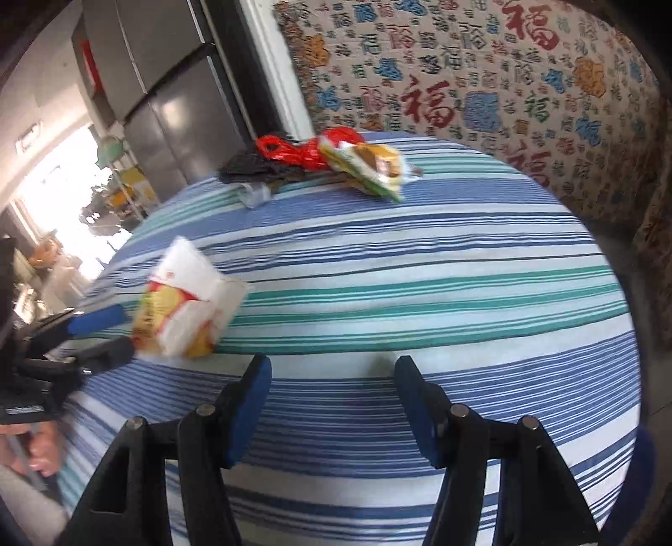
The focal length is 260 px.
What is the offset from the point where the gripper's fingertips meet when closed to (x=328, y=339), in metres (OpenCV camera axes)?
(-0.002, -0.010, 0.008)

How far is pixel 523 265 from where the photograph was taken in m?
0.14

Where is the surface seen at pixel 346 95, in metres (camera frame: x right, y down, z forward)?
(0.036, -0.449, 0.472)

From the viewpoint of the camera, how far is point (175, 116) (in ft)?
2.03

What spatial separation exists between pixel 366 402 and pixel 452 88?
575 mm

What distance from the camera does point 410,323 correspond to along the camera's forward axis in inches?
5.22

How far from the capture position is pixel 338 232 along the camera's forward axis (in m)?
0.20

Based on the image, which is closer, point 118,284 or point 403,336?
point 403,336

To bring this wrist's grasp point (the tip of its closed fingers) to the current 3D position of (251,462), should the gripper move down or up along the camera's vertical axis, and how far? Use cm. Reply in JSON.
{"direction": "down", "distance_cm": 4.5}

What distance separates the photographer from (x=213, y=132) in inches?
25.11

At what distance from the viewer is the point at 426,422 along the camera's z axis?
0.239ft

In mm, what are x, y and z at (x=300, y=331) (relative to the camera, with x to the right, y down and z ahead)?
(-17, 23, 144)

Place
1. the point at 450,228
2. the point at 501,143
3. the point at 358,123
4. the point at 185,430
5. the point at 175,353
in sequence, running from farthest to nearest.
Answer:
the point at 358,123 → the point at 501,143 → the point at 450,228 → the point at 175,353 → the point at 185,430

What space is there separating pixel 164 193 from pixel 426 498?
1.39 meters

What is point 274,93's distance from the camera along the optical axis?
0.48 metres

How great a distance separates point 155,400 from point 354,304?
0.14 meters

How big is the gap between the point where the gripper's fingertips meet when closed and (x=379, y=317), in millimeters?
35

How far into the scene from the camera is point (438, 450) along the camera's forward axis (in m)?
0.06

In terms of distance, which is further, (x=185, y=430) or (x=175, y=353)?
(x=175, y=353)

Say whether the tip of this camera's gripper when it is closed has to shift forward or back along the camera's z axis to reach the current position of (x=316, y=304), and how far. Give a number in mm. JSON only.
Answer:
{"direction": "forward", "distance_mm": 25}

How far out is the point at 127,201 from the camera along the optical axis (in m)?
1.36

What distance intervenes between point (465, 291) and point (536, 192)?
0.569ft

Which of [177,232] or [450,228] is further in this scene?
[177,232]

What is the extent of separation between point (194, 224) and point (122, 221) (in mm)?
1854

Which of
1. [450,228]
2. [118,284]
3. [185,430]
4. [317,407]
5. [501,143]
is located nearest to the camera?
[185,430]

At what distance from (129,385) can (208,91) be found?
0.77 meters

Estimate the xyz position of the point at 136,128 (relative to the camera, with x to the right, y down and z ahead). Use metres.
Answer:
(-0.850, -0.705, 0.719)
